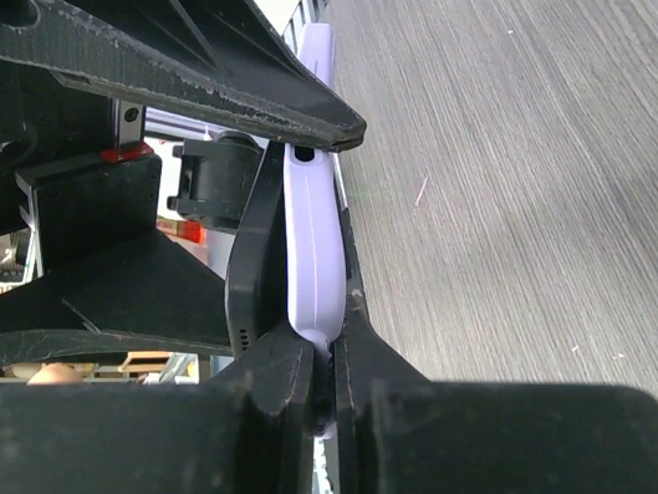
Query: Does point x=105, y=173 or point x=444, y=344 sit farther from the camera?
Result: Point x=444, y=344.
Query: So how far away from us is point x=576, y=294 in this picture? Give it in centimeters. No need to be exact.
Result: 25 cm.
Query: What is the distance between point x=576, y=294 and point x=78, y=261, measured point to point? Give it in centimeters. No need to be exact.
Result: 24 cm.
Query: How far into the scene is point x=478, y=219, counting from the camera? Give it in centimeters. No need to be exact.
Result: 32 cm.
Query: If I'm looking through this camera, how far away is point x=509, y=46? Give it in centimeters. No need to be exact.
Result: 31 cm.
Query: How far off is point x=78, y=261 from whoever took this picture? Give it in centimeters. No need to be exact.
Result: 19 cm.
